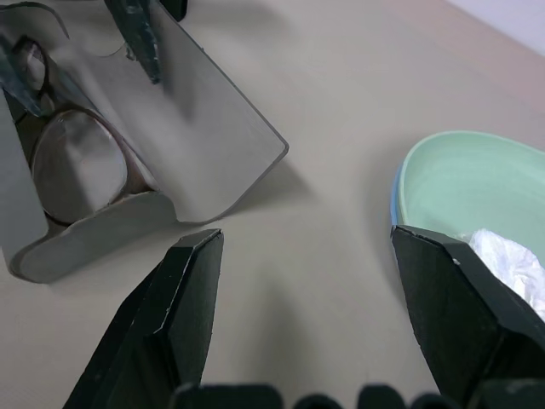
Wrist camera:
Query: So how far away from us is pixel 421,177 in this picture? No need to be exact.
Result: Around 0.21 m.
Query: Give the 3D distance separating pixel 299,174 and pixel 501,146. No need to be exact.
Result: I get 0.14 m.
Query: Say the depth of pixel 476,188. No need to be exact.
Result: It's roughly 0.23 m from the lens.
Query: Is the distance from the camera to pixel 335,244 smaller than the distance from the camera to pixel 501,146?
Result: yes
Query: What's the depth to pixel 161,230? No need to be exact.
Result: Roughly 0.16 m from the viewpoint.
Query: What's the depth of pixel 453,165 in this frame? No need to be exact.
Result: 0.23 m from the camera.
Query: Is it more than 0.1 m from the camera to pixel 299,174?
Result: yes
